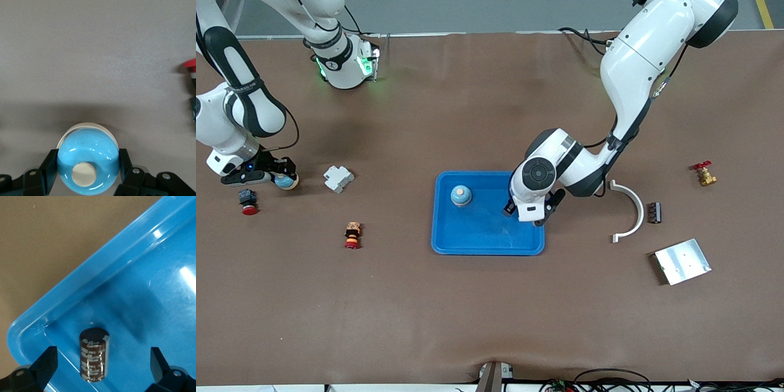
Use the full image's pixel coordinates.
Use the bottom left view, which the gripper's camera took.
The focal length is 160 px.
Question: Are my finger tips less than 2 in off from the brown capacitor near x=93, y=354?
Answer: yes

